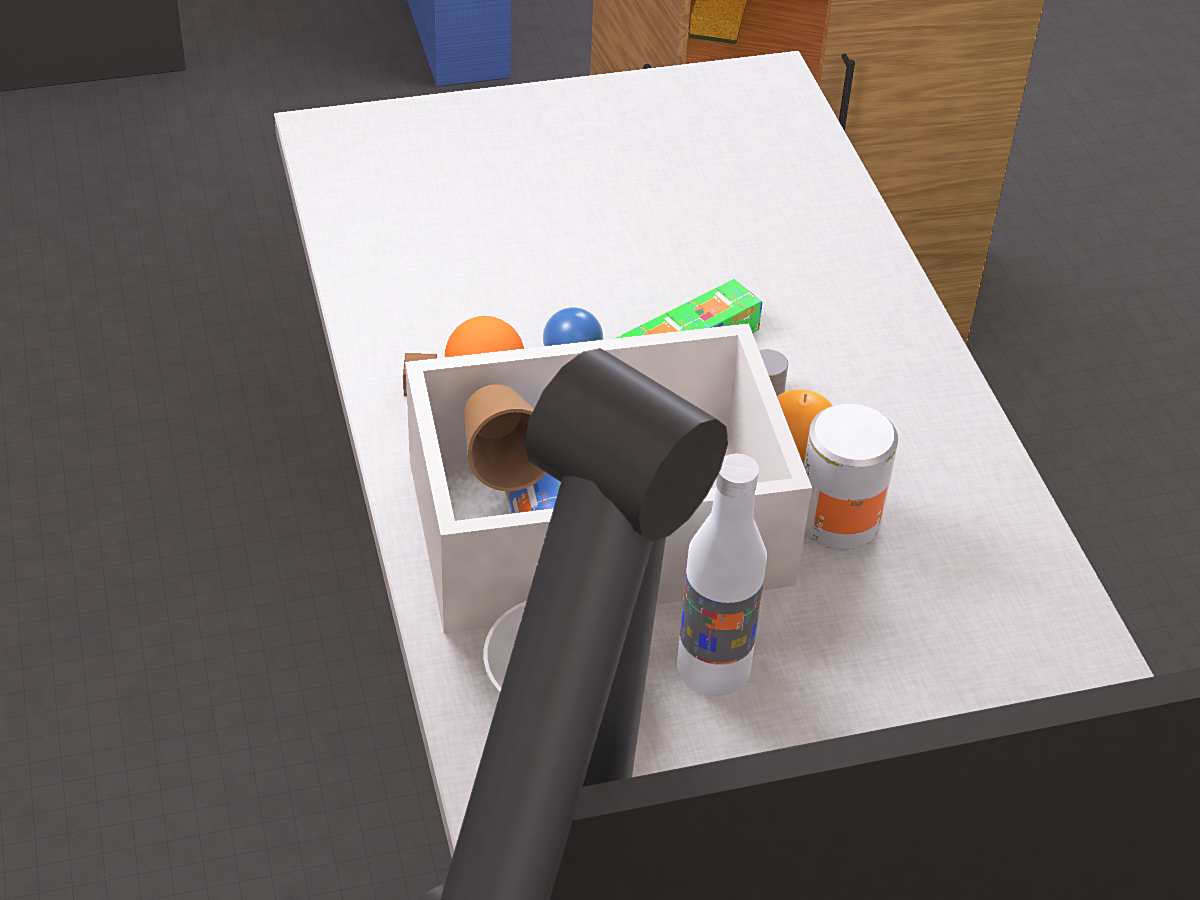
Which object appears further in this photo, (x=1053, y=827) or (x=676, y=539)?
(x=676, y=539)

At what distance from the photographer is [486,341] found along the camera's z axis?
5.876 feet

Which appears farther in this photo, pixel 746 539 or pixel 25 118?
pixel 25 118

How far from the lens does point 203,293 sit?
10.807 ft

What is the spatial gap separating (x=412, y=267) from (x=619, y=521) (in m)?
1.00

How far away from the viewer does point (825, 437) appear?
5.458 feet

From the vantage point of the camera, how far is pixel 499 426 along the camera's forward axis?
67.24 inches

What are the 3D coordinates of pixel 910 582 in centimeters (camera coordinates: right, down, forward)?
(26.3, 11.2, 170.1)

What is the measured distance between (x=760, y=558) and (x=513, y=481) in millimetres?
246

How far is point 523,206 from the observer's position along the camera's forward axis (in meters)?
2.04

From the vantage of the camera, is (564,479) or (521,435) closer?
(564,479)

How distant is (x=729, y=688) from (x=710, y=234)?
22.89 inches

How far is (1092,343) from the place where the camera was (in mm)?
3290

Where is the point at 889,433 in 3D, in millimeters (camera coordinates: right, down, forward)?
(241, -14, 1670)

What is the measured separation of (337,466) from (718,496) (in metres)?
1.62

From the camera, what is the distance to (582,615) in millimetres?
1006

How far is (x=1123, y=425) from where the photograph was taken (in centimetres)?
315.6

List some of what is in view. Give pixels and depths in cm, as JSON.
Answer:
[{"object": "cup", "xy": [499, 438], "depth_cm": 171.2}, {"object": "bottle", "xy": [723, 586], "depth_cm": 151.3}]
